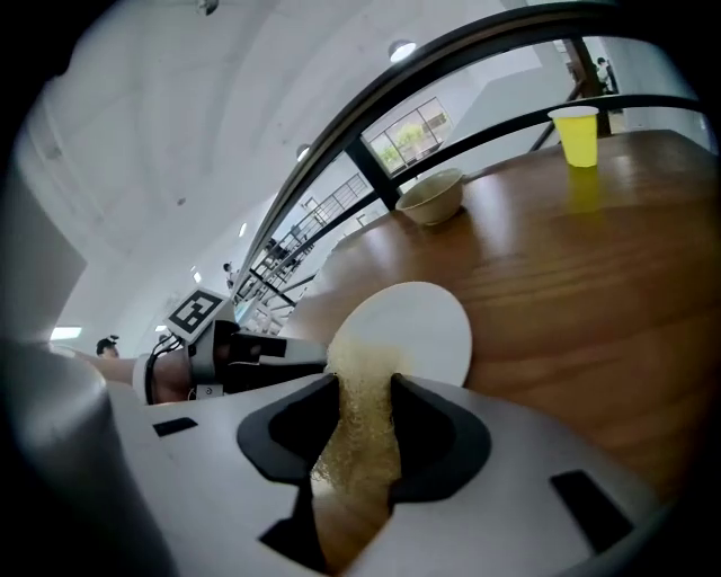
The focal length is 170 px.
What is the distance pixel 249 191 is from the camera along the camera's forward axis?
3.437 meters

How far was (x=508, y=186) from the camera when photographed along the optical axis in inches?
7.24

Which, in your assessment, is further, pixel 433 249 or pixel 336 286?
pixel 336 286

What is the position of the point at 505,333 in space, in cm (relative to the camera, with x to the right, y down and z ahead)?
(10.4, 2.9, 10.2)

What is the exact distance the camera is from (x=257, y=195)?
11.993 ft

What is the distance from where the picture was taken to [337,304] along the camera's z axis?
0.286m

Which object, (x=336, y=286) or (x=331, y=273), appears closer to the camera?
(x=336, y=286)

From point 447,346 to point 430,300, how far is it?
50 mm

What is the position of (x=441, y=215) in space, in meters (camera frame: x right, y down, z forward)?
(0.115, -0.115, 0.226)

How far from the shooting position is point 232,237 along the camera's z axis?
12.229 feet

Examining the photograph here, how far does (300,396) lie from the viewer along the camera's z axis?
67mm

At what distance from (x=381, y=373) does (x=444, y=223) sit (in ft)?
0.770

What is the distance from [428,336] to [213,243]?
523.3 cm

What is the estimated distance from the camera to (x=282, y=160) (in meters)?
3.539

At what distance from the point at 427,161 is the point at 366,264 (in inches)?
12.83

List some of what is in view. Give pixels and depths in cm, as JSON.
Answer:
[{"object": "white plate", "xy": [423, 321], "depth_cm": 14.7}]

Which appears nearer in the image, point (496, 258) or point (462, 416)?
point (462, 416)

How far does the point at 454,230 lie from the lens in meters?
0.209
